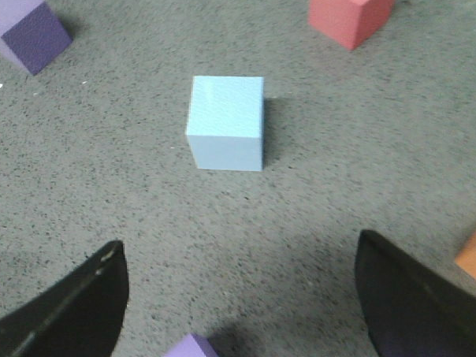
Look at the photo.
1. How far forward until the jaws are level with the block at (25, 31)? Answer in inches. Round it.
13 inches
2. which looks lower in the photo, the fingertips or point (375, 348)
Point (375, 348)
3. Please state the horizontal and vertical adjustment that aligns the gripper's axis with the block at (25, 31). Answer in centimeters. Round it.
Left by 22 centimeters, then up by 5 centimeters
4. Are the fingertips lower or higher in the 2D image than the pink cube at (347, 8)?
Lower
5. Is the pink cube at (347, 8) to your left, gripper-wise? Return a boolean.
False
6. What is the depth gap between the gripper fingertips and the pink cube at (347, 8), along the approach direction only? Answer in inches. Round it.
12 inches
